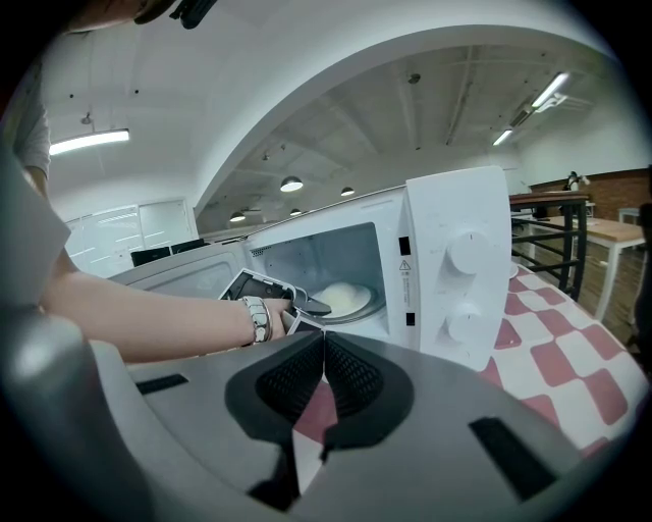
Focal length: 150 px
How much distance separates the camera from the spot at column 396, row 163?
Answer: 4088mm.
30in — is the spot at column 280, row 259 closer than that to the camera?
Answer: Yes.
